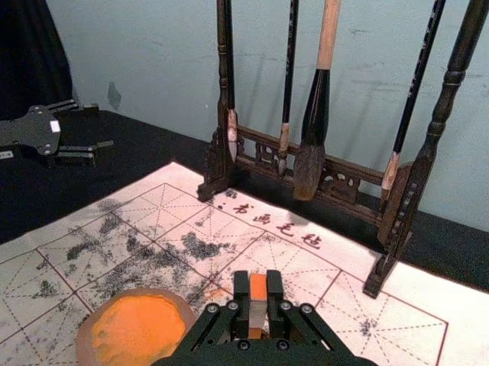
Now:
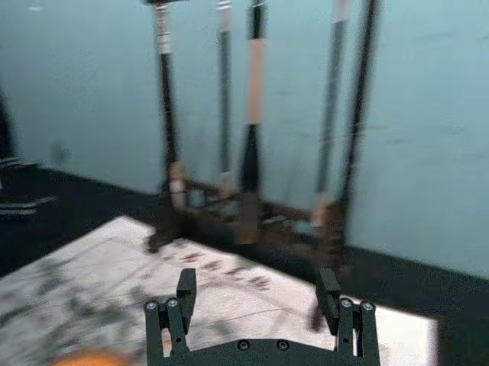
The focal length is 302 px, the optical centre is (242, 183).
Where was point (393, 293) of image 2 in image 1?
[463, 266]
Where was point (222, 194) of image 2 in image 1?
[281, 146]
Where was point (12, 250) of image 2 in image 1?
[76, 188]
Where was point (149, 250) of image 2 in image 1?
[201, 198]
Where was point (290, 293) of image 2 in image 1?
[346, 254]
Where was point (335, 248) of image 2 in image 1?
[405, 215]
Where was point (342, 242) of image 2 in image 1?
[414, 207]
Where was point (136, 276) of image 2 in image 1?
[189, 222]
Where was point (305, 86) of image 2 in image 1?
[385, 23]
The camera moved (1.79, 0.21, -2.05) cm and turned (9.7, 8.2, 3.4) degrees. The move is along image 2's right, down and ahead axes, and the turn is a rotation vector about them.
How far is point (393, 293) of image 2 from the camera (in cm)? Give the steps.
Match in image 1: (463, 266)
Lens distortion: small
Corrected for the turn = (463, 266) rotated by (-9.7, -8.2, -3.4) degrees = (418, 302)
Parallax in x = 418 - 393 = 25 px
Pixels from centre = 418 - 242 = 176 px
Depth = (focal length * move right - pixels from centre * move ahead) / parallax = (302 * 1.79 - 176 * (-2.05)) / 25 = (540.58 - (-360.8)) / 25 = 901.38 / 25 = 36.1 cm
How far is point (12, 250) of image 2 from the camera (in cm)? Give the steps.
Match in image 1: (76, 188)
Lens distortion: small
Corrected for the turn = (76, 188) rotated by (-9.7, -8.2, -3.4) degrees = (12, 255)
Parallax in y = 255 - 250 = 5 px, too small to triangulate
Depth: about 44.3 cm
